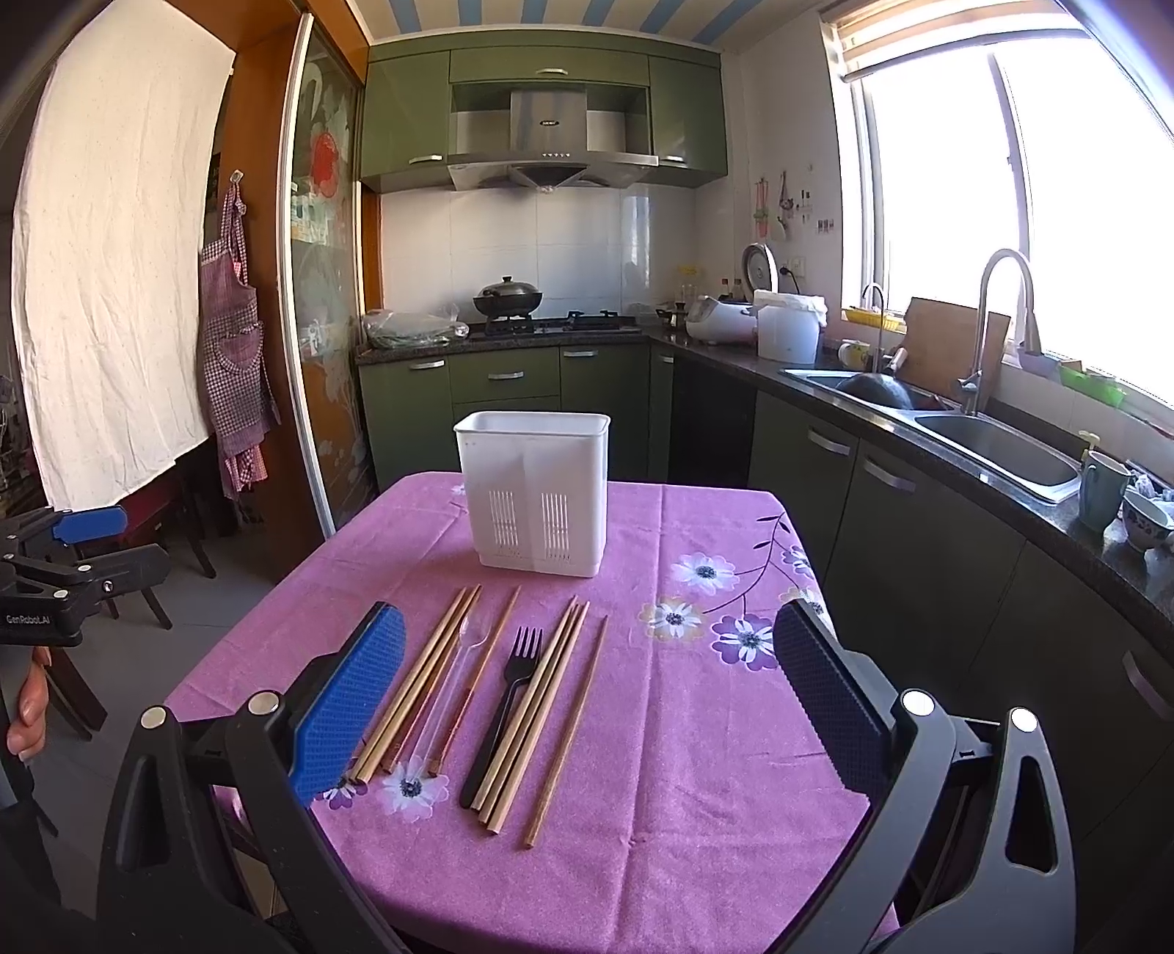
To pick up the white slotted utensil holder, how wide is it across (cm)? Digits only.

13.9

Tell me the distance between the wok at (507, 301) and the purple flowered tablecloth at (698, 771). Give it in cm. Digits only.

194.2

Which is at a greater distance from the camera, the wok or the black fork?

wok

camera to the white slotted utensil holder distance pls
Give it in cm. Digits only.

42.2

